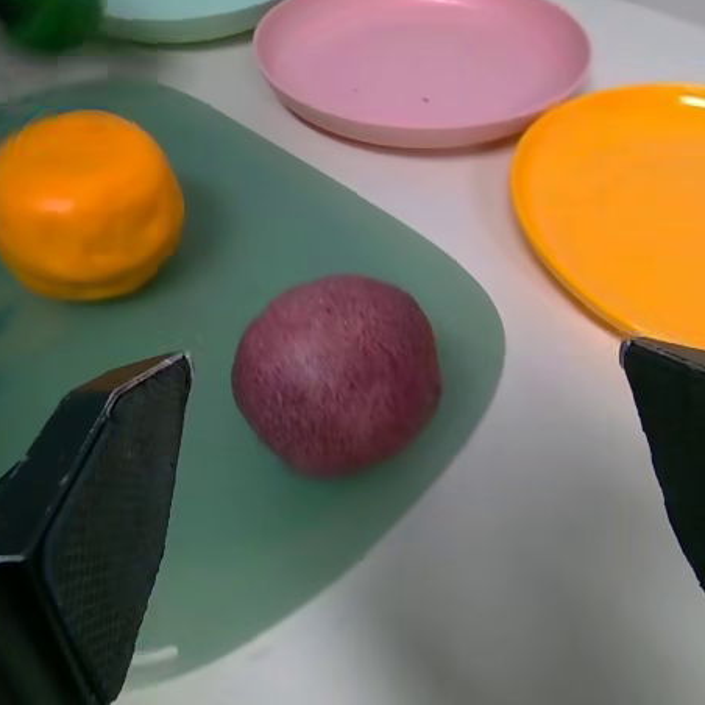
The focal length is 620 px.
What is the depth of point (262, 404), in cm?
17.4
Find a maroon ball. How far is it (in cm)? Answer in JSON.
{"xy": [337, 371], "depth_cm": 16.8}
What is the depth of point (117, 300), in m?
0.25
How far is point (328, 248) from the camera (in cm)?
27.7
